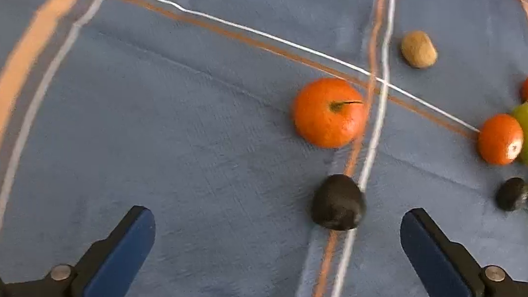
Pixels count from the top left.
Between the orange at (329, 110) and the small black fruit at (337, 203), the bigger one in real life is the orange.
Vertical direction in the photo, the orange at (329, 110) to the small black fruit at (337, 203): down.
